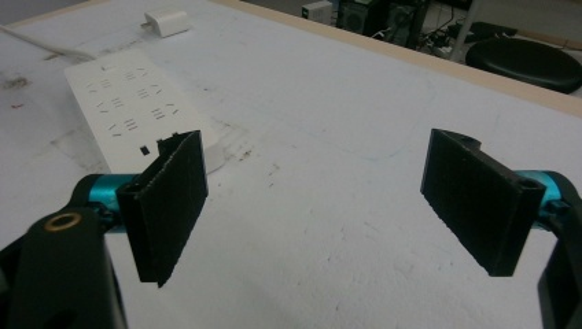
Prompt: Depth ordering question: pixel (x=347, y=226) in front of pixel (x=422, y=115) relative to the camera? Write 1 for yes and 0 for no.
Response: 1

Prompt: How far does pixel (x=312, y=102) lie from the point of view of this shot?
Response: 34.0 cm

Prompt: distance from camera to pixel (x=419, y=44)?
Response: 178.6 cm

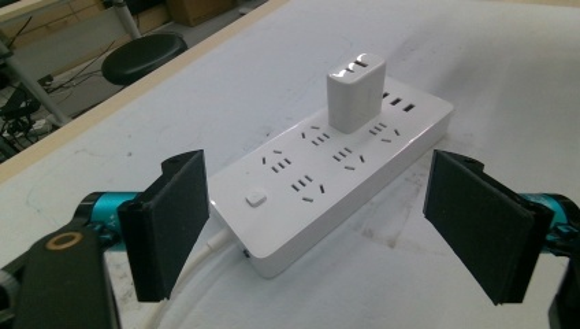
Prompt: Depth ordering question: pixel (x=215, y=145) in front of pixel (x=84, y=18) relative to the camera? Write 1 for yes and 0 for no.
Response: 1

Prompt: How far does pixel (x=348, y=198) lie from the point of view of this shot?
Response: 21.2 cm

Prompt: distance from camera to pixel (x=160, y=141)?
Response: 32.2 cm

